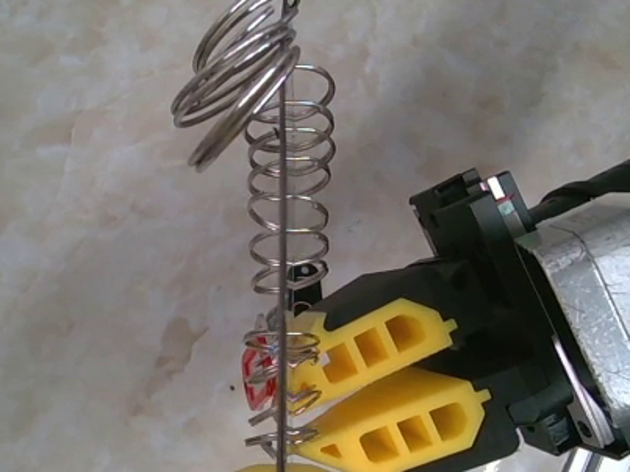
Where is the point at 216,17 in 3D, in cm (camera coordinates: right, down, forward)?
(-8.6, -18.9, 54.1)

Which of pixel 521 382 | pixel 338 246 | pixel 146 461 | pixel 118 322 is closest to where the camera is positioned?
pixel 521 382

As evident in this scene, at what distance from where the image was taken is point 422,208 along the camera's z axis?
221mm

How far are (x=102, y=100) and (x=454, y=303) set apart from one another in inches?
15.54

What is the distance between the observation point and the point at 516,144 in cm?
53.3

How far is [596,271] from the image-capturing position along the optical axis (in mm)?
145

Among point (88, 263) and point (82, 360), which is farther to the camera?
point (88, 263)

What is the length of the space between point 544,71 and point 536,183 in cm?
11.6

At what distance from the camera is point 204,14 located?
54.1 centimetres

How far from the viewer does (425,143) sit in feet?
1.711

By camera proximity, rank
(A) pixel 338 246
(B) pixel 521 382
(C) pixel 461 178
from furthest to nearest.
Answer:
(A) pixel 338 246 > (C) pixel 461 178 > (B) pixel 521 382

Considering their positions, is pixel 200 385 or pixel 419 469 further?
pixel 200 385

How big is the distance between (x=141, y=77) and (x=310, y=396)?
15.46 inches

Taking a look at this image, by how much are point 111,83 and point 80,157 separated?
7.1 cm

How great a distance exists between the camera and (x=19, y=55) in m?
0.500

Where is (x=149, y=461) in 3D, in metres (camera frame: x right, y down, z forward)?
(-0.110, 0.151, 0.396)

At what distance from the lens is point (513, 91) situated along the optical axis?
0.554 m

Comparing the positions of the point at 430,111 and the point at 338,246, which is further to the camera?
the point at 430,111

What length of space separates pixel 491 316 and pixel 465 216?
0.032 m

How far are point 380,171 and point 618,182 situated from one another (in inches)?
11.22

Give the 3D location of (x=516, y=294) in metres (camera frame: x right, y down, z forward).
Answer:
(0.060, 0.018, 0.187)

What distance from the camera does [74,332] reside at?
42.1cm

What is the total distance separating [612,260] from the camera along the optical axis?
0.472 feet
